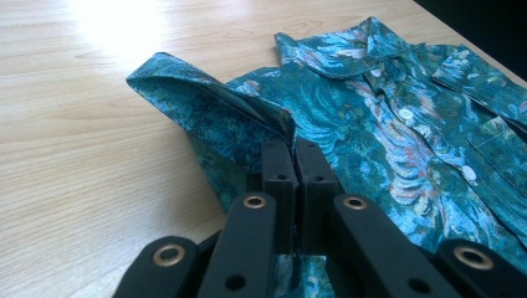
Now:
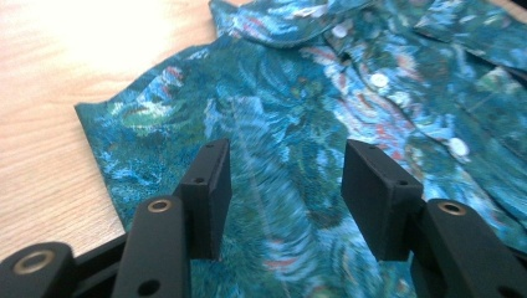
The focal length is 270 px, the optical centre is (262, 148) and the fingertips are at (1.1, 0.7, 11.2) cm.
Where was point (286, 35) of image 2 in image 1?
[335, 69]
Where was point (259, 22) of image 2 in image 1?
[314, 56]
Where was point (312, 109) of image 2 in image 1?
[355, 130]
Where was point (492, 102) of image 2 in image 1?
[494, 143]
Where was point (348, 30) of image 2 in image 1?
[382, 72]
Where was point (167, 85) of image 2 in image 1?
[247, 93]
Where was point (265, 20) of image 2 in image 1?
[318, 55]
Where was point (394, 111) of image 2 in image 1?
[418, 139]
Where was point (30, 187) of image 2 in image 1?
[141, 158]
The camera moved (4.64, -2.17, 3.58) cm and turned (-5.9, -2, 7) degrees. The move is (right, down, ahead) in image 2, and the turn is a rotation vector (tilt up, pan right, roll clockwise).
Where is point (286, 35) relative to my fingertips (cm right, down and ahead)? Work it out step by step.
Match in image 1: (335, 69)
Lens distortion: small
Without the rotation = (335, 69) rotated by (5.9, 2, -7) degrees = (336, 27)
Disparity in x = 336 - 286 = 50 px
Pixels from centre = 336 - 262 = 74 px
Depth = (focal length * move right - pixels from centre * move ahead) / disparity = (270 * 4.64 - 74 * 3.58) / 50 = (1252.8 - 264.92) / 50 = 987.88 / 50 = 19.8 cm
Right of the camera = (x - centre x) * depth / focal length = (286 - 262) * 19.8 / 270 = 1.8 cm
Down from the camera = (y - centre y) * depth / focal length = (35 - 148) * 19.8 / 270 = -8.3 cm
From the fingertips = (right, down, depth) - fingertips = (1.8, -8.3, 19.8) - (1.1, 0.7, 11.2) = (0.7, -9.0, 8.6) cm
Between the fingers? no
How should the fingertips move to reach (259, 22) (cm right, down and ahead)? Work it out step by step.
Match in image 1: (314, 56)
Lens distortion: small
Without the rotation = (314, 56) rotated by (5.9, 2, -7) degrees = (312, 16)
Disparity in x = 312 - 259 = 53 px
Pixels from centre = 312 - 262 = 50 px
Depth = (focal length * move right - pixels from centre * move ahead) / disparity = (270 * 4.64 - 50 * 3.58) / 53 = (1252.8 - 179) / 53 = 1073.8 / 53 = 20.3 cm
Right of the camera = (x - centre x) * depth / focal length = (259 - 262) * 20.3 / 270 = -0.2 cm
Down from the camera = (y - centre y) * depth / focal length = (22 - 148) * 20.3 / 270 = -9.5 cm
From the fingertips = (right, down, depth) - fingertips = (-0.2, -9.5, 20.3) - (1.1, 0.7, 11.2) = (-1.3, -10.2, 9.1) cm
Between the fingers? no
